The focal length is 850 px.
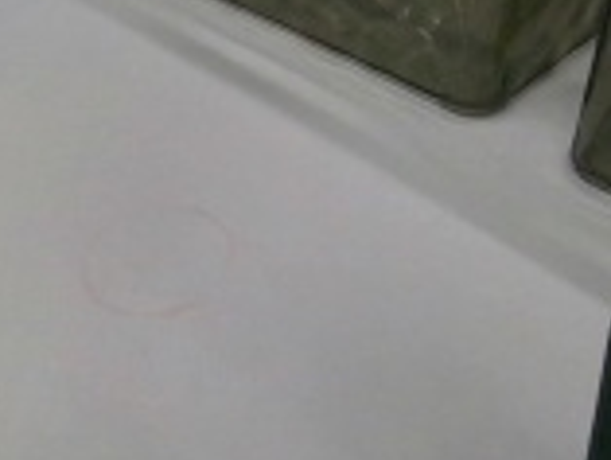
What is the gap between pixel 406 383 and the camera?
0.18 m

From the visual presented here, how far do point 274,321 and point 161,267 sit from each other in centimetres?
3.5

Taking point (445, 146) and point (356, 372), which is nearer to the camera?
point (356, 372)

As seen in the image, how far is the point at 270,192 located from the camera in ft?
0.76

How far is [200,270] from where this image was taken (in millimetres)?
211

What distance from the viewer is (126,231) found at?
8.77 inches

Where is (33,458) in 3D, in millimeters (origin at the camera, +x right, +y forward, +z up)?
(-59, 174, -49)

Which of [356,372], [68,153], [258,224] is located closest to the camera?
[356,372]

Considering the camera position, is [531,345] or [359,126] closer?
[531,345]

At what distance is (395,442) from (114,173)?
115 mm

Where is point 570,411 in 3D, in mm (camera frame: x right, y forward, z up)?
(53, 179, -37)

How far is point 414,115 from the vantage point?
252 millimetres

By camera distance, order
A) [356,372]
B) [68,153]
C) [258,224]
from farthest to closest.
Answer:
[68,153] > [258,224] > [356,372]

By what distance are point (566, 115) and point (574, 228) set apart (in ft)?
0.15

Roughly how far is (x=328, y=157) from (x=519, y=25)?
0.06m

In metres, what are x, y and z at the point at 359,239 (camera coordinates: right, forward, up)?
(0.013, 0.217, -0.003)

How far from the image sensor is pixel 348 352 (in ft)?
0.63

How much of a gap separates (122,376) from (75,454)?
0.02 metres

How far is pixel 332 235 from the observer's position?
0.22 meters

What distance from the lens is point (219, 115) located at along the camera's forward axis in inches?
10.14

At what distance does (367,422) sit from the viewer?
17.8 centimetres

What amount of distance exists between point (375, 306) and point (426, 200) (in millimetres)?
38

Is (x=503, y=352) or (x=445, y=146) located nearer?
(x=503, y=352)
